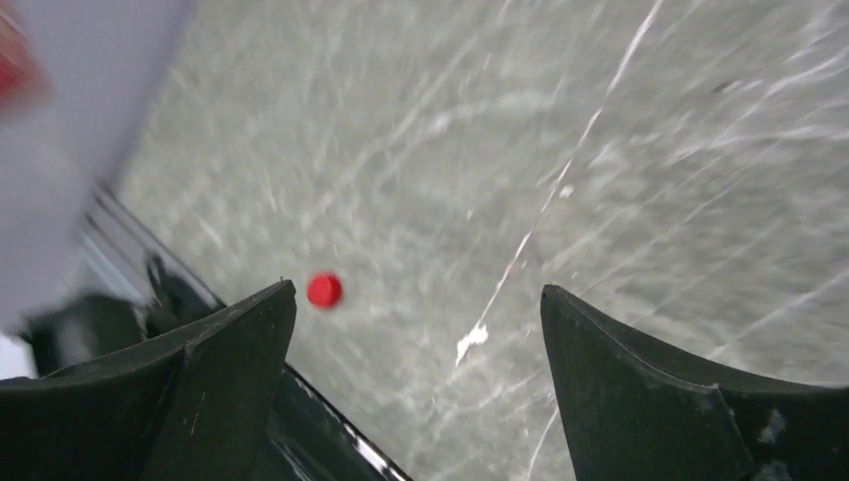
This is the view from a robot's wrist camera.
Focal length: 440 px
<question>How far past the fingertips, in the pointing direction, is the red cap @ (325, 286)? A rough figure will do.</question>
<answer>13 cm</answer>
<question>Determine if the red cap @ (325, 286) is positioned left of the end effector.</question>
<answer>yes</answer>
